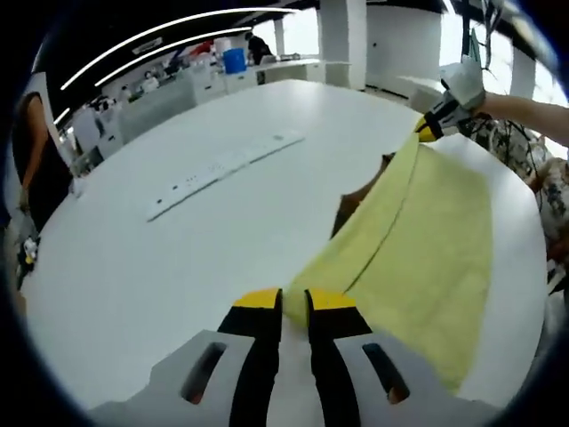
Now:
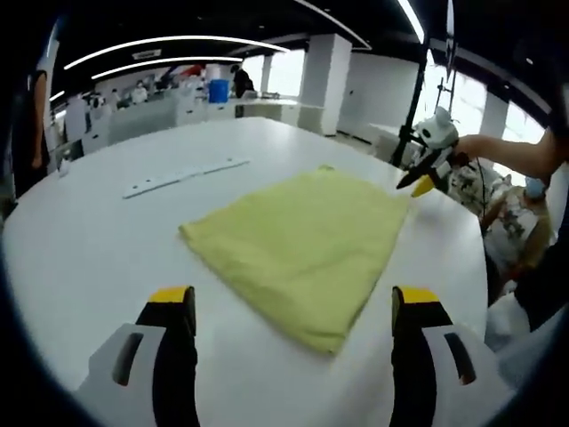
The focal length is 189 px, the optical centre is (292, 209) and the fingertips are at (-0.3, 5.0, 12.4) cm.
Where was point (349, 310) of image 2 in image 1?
[468, 347]
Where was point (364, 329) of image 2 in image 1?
[481, 367]
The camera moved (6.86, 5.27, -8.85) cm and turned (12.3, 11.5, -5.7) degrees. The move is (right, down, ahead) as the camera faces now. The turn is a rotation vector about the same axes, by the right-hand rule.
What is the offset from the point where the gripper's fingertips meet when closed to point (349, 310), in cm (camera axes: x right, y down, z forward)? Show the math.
Same point in image 1: (468, 347)
Lens distortion: too large to triangulate
Estimated depth ≈ 16.1 cm
Right of the camera ≈ 5.7 cm
Down from the camera ≈ 9.9 cm
From the fingertips = (right, down, depth) - fingertips = (5.7, 9.9, 16.1) - (-0.3, 5.0, 12.4) = (6.0, 4.9, 3.7) cm
If I closed now, would that point be between the fingertips? no
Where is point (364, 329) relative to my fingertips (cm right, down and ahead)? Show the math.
Same point in image 1: (481, 367)
Lens distortion: too large to triangulate
Estimated depth ≈ 14.4 cm
Right of the camera ≈ 6.8 cm
Down from the camera ≈ 11.4 cm
From the fingertips = (right, down, depth) - fingertips = (6.8, 11.4, 14.4) - (-0.3, 5.0, 12.4) = (7.1, 6.4, 2.0) cm
If I closed now, would that point be between the fingertips? no
